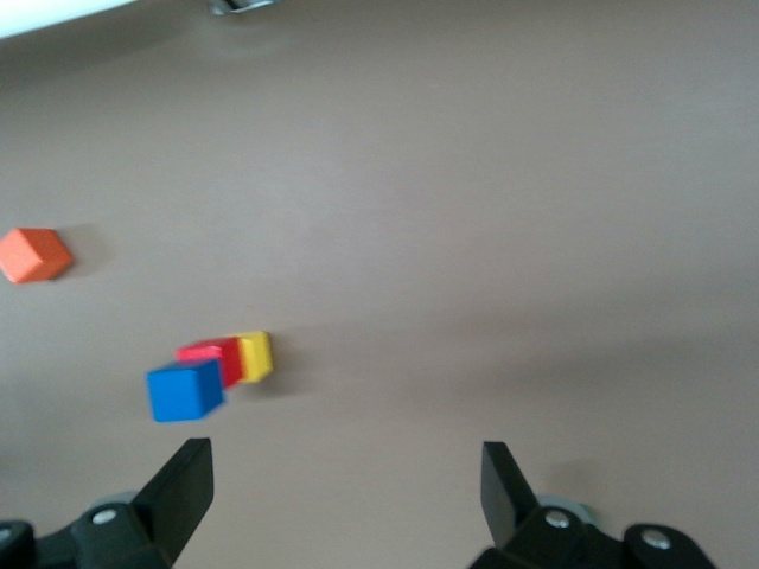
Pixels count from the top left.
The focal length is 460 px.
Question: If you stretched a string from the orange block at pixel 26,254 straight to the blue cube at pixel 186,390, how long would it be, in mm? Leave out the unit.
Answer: 302

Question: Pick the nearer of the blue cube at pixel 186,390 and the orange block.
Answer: blue cube

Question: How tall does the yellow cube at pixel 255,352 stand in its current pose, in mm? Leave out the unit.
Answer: 52

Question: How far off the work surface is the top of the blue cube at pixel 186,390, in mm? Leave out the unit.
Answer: 153

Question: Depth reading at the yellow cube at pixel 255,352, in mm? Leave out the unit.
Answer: 524

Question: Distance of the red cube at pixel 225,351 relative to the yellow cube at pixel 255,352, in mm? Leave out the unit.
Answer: 48

